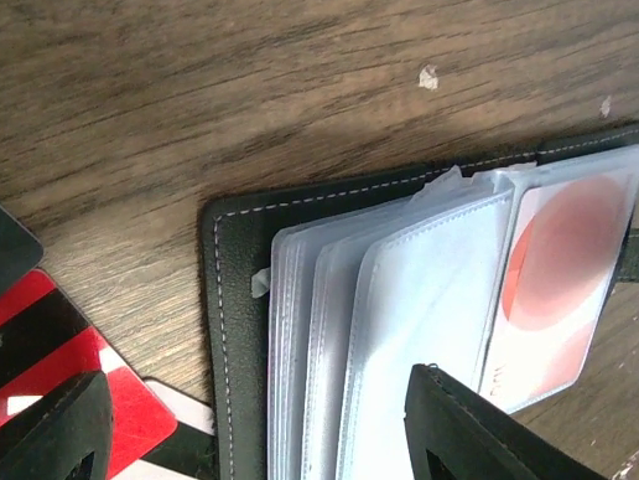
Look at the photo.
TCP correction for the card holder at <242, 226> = 0.004 meters to the left, 0.027 meters up
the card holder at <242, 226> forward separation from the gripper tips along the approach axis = 0.022 meters
